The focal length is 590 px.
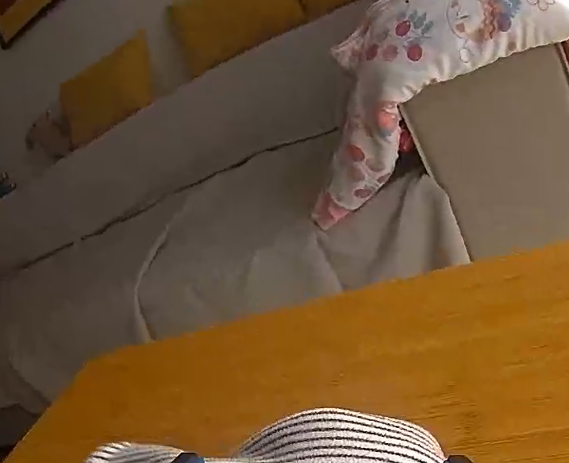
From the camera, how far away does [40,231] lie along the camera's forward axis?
2.050 m

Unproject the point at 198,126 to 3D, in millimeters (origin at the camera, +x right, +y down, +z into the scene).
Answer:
(-246, -305, 1683)

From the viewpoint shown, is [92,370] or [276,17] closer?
[92,370]

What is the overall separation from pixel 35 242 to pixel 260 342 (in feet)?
6.114

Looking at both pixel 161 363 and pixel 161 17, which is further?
pixel 161 17

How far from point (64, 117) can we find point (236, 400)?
6.138ft

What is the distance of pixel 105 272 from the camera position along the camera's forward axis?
1.309 m

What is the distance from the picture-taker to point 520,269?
368 millimetres

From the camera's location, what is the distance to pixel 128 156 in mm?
1817

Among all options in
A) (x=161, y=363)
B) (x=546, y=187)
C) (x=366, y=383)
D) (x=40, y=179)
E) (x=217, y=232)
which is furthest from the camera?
(x=40, y=179)

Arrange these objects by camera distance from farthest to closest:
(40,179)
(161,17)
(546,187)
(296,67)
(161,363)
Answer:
(40,179)
(161,17)
(296,67)
(546,187)
(161,363)

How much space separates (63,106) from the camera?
1979 millimetres

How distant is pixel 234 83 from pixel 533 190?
40.40 inches

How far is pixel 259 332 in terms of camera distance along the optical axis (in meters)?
0.467

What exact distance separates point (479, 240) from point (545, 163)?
0.493 feet

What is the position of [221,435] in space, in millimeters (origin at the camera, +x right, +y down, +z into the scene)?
(-41, 128, 359)

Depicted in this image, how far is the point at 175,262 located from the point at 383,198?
0.446m

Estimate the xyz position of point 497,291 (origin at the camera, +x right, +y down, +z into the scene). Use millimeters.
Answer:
(136, 36, 360)

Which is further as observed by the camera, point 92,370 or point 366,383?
point 92,370

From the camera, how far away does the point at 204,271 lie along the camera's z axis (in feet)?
3.448

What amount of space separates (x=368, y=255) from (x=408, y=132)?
19.8 centimetres

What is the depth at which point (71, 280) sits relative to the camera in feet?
4.722

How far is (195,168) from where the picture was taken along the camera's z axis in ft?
5.623
